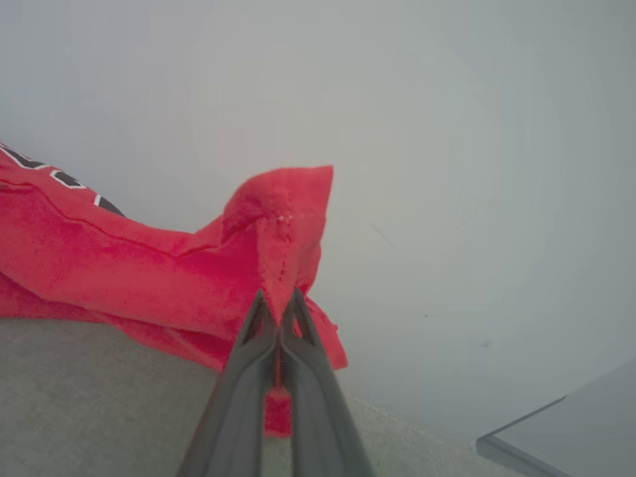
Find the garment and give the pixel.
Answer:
(50,252)

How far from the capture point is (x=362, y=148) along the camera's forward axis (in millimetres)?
295

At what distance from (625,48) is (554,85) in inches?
1.54

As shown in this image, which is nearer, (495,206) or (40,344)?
(40,344)

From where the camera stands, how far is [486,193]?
0.289m

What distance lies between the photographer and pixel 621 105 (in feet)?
0.765

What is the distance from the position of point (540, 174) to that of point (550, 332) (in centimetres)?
17.9

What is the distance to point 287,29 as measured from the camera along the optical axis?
25.8 centimetres

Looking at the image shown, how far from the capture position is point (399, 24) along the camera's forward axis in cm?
24.0

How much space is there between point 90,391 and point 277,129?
0.256 meters

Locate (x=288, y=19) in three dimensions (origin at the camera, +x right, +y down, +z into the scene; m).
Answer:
(-0.023, -0.164, 0.254)

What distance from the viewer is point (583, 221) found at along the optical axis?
0.922 feet

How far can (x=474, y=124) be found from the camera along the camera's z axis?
0.864 feet

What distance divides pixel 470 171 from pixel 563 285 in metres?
0.143

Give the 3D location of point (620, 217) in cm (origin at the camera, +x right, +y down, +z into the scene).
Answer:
(23.1, -1.5, 27.2)

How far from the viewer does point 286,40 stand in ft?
0.860

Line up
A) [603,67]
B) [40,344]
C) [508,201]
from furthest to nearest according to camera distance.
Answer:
[508,201], [603,67], [40,344]

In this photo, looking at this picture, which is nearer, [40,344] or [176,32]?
[40,344]
